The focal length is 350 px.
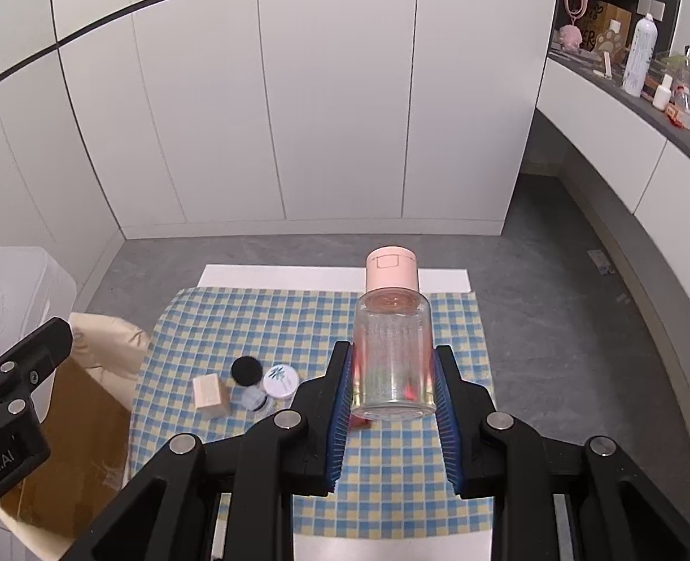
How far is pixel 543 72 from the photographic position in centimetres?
85.7

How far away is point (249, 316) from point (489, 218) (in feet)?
3.627

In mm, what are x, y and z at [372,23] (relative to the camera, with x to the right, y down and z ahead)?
(58, -754, 825)

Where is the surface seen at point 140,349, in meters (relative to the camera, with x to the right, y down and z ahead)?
(-0.378, 0.128, 0.552)

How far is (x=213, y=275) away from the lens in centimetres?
70.2

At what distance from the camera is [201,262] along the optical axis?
139.4cm

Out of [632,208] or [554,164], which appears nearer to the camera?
[632,208]

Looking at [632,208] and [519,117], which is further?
[519,117]

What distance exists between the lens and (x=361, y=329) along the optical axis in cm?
11.7

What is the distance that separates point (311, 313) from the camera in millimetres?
626

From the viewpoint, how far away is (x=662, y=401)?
2.627ft

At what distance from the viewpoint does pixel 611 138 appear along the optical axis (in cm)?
59.1

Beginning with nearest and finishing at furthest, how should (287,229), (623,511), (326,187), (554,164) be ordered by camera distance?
1. (623,511)
2. (326,187)
3. (287,229)
4. (554,164)

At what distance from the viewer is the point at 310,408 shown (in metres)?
0.086

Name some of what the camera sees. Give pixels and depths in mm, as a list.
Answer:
- white rectangular table (387, 553): 353 mm
- smooth pale pink cap (392, 271): 126 mm
- round black lid (247, 373): 541 mm

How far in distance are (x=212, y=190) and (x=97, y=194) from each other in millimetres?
624

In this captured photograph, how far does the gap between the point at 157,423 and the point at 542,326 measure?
1177mm

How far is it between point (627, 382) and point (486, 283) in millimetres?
667
